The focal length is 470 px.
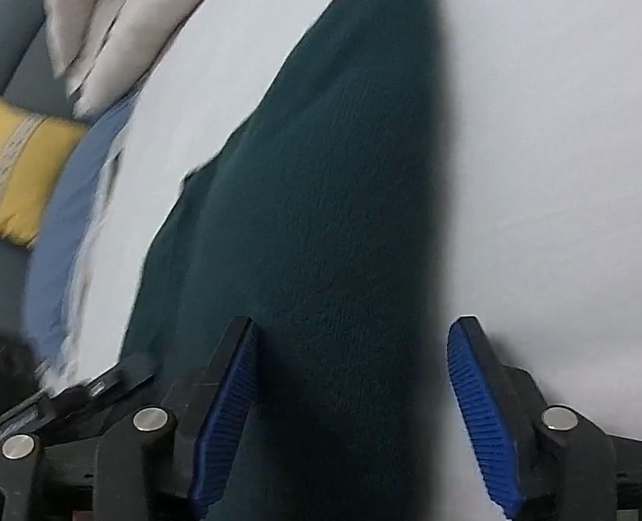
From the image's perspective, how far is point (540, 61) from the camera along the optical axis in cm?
13.4

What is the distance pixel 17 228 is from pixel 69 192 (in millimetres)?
258

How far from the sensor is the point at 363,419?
0.14 meters

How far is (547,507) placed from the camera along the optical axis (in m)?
0.07

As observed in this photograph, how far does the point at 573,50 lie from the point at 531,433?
4.64 inches

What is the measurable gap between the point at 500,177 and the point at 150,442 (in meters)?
0.12

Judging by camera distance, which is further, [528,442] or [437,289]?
[437,289]

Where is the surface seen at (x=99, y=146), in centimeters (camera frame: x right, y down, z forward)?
(-56.1, -27.3, 105.6)

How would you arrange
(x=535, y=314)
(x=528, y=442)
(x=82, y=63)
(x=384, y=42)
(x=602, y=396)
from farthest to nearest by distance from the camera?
1. (x=82, y=63)
2. (x=384, y=42)
3. (x=535, y=314)
4. (x=602, y=396)
5. (x=528, y=442)

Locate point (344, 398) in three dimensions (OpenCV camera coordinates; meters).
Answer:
(0.007, 0.044, 0.145)

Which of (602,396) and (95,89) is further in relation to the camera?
(95,89)

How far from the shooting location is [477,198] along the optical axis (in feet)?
0.47

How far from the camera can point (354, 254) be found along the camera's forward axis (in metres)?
0.16

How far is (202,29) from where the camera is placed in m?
0.66

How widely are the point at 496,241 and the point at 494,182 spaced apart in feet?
0.07

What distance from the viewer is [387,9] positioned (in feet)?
0.62

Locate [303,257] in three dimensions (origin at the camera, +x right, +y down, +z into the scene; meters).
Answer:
(-0.006, -0.001, 0.166)

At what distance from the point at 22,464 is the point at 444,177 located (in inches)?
5.93

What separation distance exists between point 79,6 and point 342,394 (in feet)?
3.69

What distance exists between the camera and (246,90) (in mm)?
383

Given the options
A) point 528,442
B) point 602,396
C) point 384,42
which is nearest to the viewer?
point 528,442

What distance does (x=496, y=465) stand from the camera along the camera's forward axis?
0.256ft

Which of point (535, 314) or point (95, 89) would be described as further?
point (95, 89)
